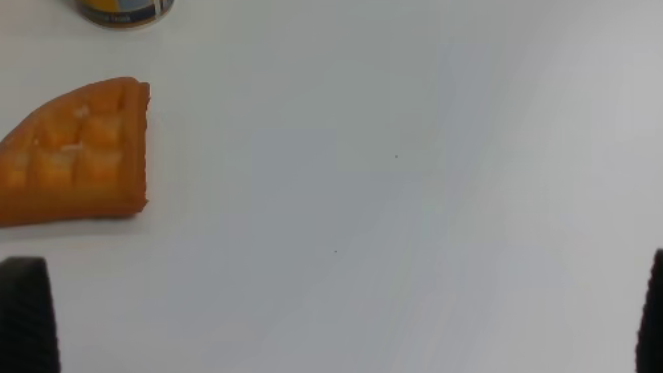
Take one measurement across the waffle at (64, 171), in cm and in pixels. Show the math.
Actual span ≈ 7.0 cm
Endpoints: (59, 96), (68, 220)
Apparent span = √((68 - 59)² + (220 - 96)²) = 124 px
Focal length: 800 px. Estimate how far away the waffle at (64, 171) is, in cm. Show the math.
Distance = focal length × actual span / apparent span = 800 × 7.0 / 124 = 45.2 cm
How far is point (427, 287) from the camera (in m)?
0.420
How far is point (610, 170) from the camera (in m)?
0.475
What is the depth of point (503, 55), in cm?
53.1
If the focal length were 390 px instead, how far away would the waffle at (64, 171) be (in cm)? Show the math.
Distance = focal length × actual span / apparent span = 390 × 7.0 / 124 = 22.0 cm
